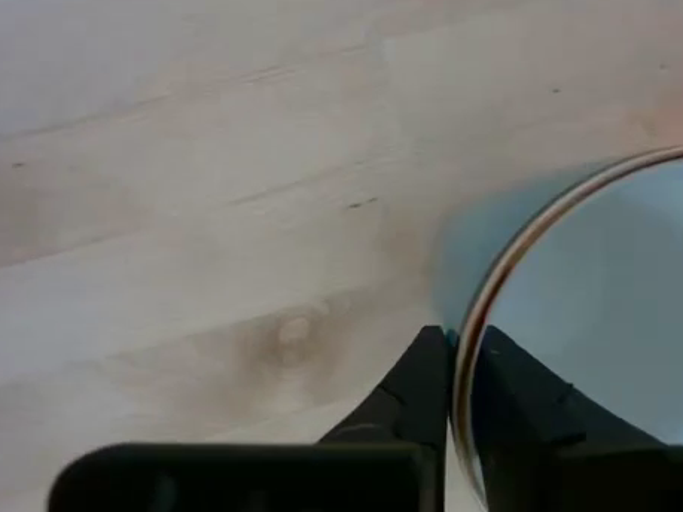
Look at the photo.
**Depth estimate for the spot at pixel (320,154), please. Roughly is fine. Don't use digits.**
One hundred ninety-four millimetres.

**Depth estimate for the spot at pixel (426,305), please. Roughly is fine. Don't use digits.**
Two hundred one millimetres.

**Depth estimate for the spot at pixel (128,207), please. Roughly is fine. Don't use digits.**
Two hundred one millimetres.

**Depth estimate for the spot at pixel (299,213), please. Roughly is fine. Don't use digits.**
One hundred ninety-eight millimetres.

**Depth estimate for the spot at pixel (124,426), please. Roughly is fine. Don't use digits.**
Two hundred fifteen millimetres.

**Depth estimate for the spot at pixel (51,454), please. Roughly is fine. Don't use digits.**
Two hundred nineteen millimetres.

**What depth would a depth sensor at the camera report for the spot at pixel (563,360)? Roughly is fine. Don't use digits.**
One hundred eighty-four millimetres.

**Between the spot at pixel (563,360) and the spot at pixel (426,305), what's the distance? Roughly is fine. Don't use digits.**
Sixty millimetres.

